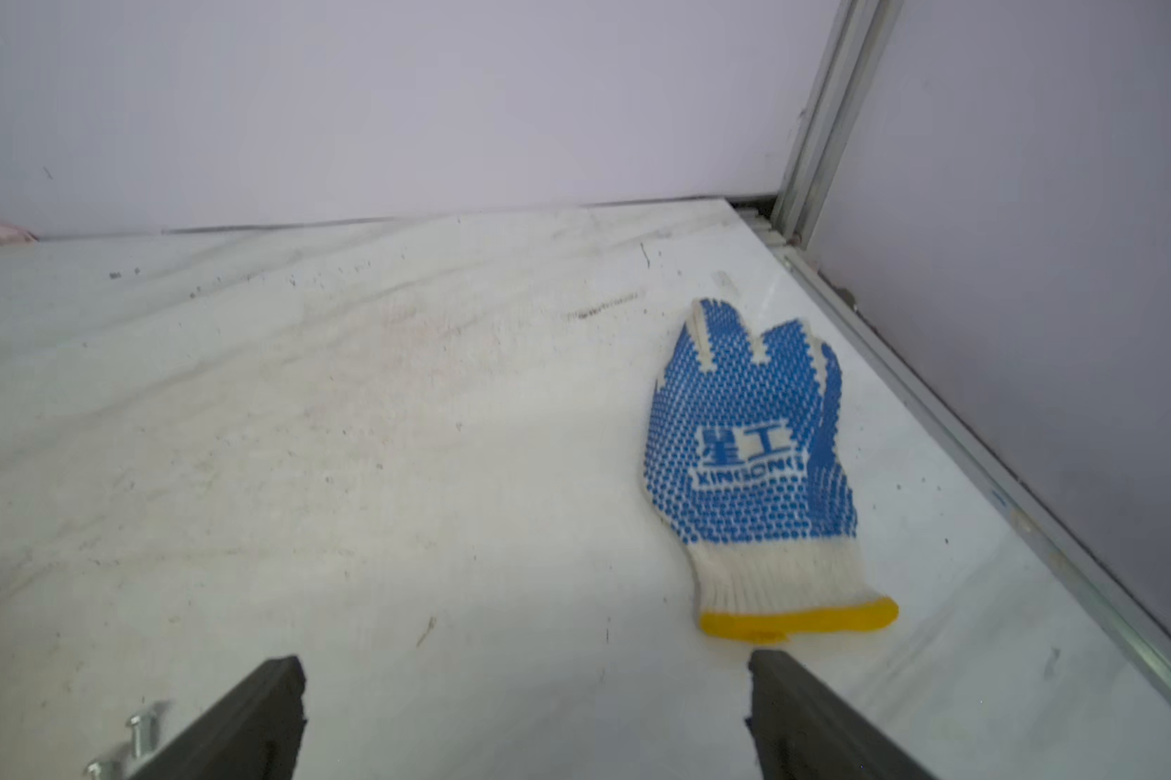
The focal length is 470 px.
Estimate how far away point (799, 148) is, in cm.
42.8
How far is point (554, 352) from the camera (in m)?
0.310
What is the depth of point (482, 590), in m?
0.206
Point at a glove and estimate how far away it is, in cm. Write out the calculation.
Location: (745, 477)
Edge pixels: (650, 497), (835, 453)
Span in pixels = sqrt((835 - 650)^2 + (497 - 453)^2) = 190 px
Physical span ≈ 9.2 cm
Depth = focal length * physical span / span in pixels = 470 * 9.2 / 190 = 22.8 cm
